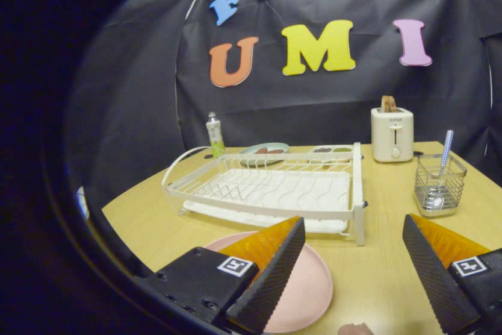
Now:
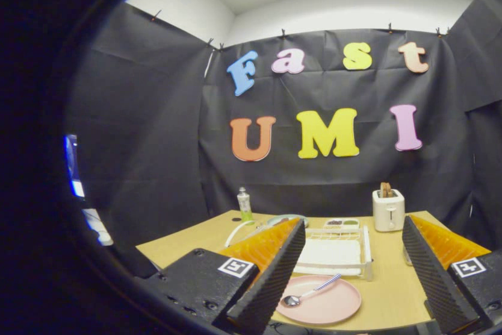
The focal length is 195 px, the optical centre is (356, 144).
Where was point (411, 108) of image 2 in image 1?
[418, 23]
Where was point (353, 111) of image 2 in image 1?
[349, 23]
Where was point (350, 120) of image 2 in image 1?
[345, 32]
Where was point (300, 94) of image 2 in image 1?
[287, 12]
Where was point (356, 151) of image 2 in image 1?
[351, 64]
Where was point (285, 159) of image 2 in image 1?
[267, 78]
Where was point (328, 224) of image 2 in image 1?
[314, 152]
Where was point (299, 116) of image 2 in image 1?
[285, 31]
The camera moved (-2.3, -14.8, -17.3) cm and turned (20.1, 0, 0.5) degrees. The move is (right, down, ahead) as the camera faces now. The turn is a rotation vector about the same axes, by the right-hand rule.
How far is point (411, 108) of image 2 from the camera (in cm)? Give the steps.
In image 1: (418, 23)
Lens distortion: too large to triangulate
Estimated depth ~ 113.0 cm
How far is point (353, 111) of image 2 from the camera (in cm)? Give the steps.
In image 1: (349, 23)
Lens distortion: too large to triangulate
Estimated depth ~ 113.0 cm
